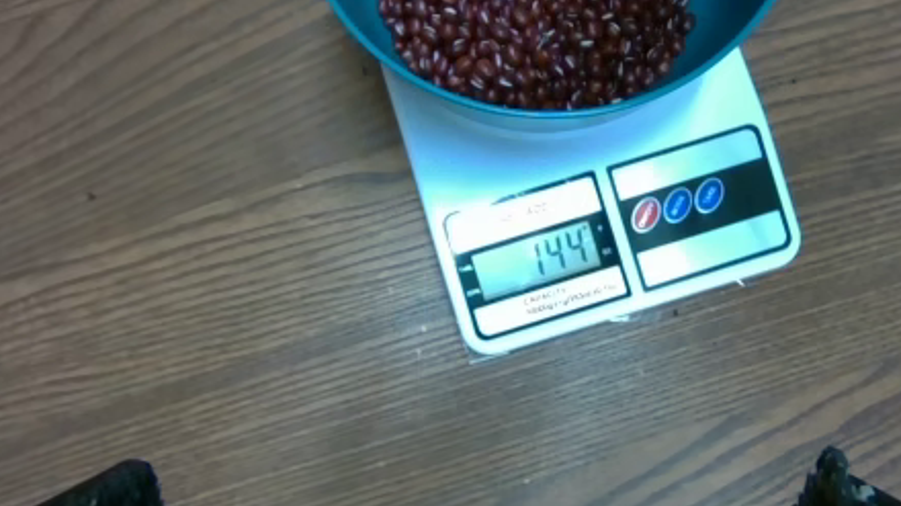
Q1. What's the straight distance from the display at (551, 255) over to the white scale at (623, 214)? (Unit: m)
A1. 0.035 meters

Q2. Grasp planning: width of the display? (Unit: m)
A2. 0.021 meters

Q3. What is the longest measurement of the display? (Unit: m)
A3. 0.051 meters

